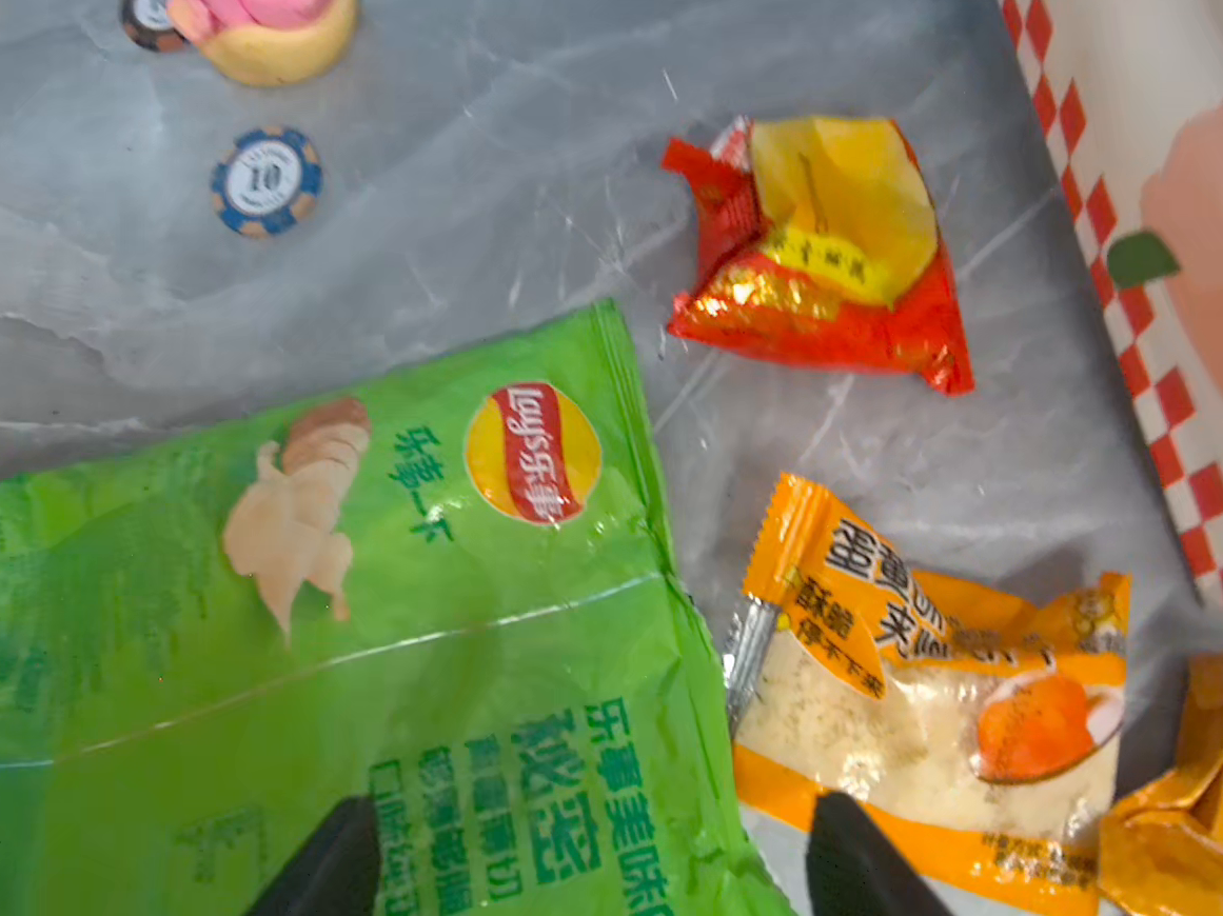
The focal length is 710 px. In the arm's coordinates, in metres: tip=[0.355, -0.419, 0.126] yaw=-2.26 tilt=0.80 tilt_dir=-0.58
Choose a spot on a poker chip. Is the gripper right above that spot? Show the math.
Poker chip: pixel (265, 180)
Where the gripper would land: (626, 776)
Gap right in the picture: about -0.123 m
Gap up in the picture: about 0.178 m
Picture right, in the arm's axes = (cos(yaw), sin(yaw)) = (cos(-2.26), sin(-2.26)) = (-0.636, -0.772)
Picture up, in the arm's axes = (-sin(yaw), cos(yaw)) = (0.772, -0.636)
Move = gap right * picture right + gap up * picture up = -0.123 * (-0.636, -0.772) + 0.178 * (0.772, -0.636) = (0.216, -0.018) m
New position = tip + move = (0.355, -0.419) + (0.216, -0.018) = (0.571, -0.437) m
Distance to move = sqrt(0.216^2 + (-0.018)^2) = 0.217 m
Lined up (within 0.02 m)? 0.217 >= 0.02, so no
